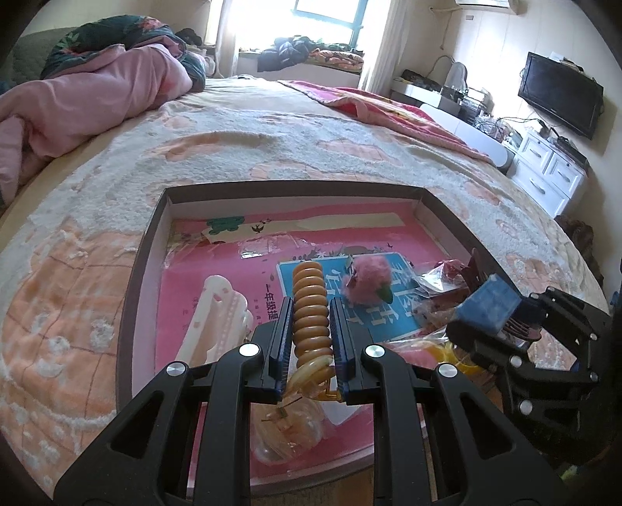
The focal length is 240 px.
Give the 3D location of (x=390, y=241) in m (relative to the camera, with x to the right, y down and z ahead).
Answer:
(0.083, -0.007, 0.239)

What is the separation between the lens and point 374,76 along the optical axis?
2096mm

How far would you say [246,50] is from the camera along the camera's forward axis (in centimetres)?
185.8

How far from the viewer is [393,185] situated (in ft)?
0.87

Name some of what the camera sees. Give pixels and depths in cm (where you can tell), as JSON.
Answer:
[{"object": "pink pompom", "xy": [367, 282], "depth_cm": 15.2}, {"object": "TV", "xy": [560, 99]}, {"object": "amber ridged hair clip", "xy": [309, 304], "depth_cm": 11.3}, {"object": "shallow box", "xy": [144, 249], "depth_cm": 13.6}]

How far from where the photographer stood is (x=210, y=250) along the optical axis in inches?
7.43

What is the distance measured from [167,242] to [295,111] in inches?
22.12

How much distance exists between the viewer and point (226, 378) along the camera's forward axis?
63 mm

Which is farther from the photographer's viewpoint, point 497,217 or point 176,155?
point 497,217

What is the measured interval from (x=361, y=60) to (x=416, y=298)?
9.695 feet

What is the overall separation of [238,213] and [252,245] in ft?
0.15

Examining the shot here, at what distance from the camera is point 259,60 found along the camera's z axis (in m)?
1.90

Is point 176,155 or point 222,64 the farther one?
point 222,64

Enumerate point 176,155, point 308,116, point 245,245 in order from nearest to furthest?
point 245,245
point 176,155
point 308,116

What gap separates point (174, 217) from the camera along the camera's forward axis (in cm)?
20.2

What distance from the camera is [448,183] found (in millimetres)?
437

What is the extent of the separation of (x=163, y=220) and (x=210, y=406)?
6.82 inches

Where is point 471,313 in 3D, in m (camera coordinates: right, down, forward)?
(0.089, 0.036, 0.107)
